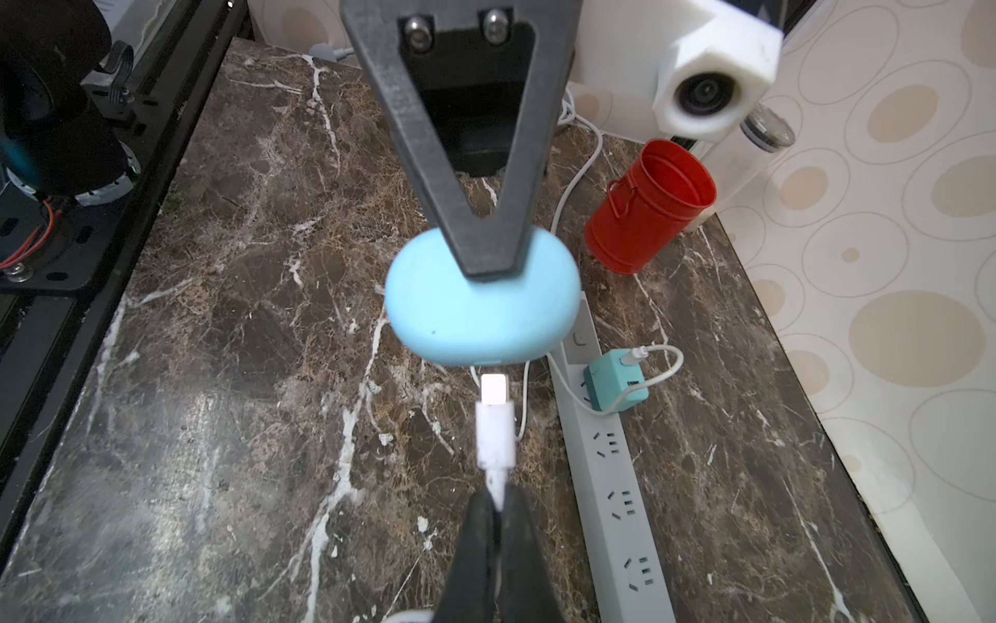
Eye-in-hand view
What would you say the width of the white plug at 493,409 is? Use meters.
0.010 m

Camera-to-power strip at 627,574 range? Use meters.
0.250 m

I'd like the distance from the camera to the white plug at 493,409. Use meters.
0.098 m

